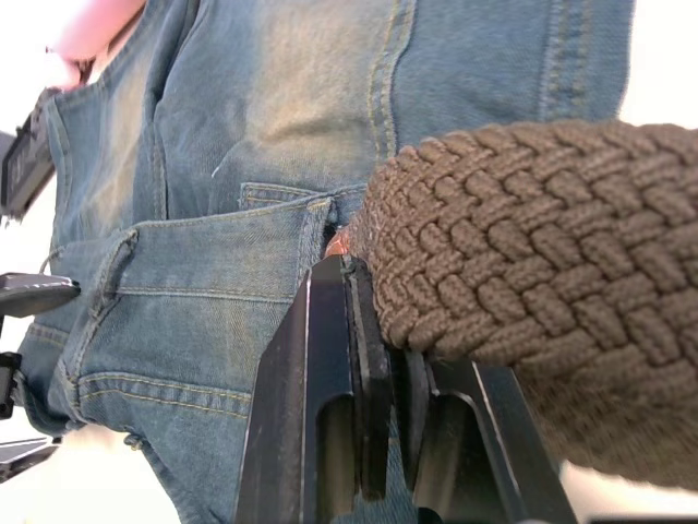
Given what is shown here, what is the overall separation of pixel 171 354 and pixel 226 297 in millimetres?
51

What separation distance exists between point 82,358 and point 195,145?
156mm

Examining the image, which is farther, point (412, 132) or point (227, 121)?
point (227, 121)

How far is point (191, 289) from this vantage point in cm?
23.0

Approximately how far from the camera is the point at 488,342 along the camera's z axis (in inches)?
2.19

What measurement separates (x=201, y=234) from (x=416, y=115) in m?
0.131

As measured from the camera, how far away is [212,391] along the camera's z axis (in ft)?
0.694

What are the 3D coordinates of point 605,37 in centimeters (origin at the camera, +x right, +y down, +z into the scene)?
(8.6, -7.4, 14.2)

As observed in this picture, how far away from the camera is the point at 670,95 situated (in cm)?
12.9

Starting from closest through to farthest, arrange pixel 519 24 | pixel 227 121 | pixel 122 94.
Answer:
1. pixel 519 24
2. pixel 227 121
3. pixel 122 94

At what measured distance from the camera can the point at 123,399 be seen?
0.240m

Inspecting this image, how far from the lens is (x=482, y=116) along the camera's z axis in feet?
0.535

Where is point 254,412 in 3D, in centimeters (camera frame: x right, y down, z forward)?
(-1.4, 2.2, 6.1)

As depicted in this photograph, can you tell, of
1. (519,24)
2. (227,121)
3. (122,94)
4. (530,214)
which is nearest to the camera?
(530,214)

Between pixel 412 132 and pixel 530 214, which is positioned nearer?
pixel 530 214

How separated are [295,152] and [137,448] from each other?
0.185 m

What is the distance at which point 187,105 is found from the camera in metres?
0.310

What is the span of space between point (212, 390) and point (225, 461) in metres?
0.034

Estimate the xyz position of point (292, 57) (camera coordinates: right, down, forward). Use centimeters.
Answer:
(-3.3, -11.9, 25.1)

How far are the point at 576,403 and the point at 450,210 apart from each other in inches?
1.61

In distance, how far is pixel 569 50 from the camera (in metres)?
0.148

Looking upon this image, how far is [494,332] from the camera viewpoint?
0.055 metres

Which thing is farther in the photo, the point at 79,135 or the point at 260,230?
the point at 79,135
